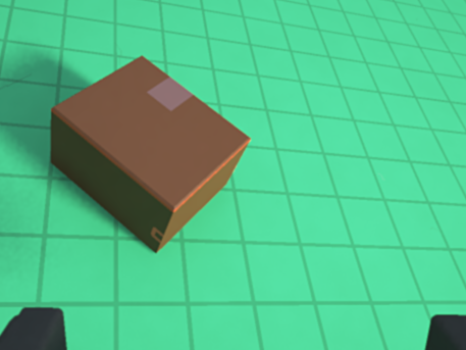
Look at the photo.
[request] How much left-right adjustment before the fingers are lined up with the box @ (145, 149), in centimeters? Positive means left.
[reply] +3.3
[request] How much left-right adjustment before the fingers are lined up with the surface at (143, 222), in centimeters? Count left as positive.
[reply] +3.5
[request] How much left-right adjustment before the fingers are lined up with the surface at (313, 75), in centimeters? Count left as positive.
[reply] -6.1
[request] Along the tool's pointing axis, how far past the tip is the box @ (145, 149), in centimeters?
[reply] 8.7
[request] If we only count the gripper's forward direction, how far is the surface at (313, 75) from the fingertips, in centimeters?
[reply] 22.2
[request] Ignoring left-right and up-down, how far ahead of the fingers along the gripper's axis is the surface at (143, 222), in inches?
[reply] 3.3
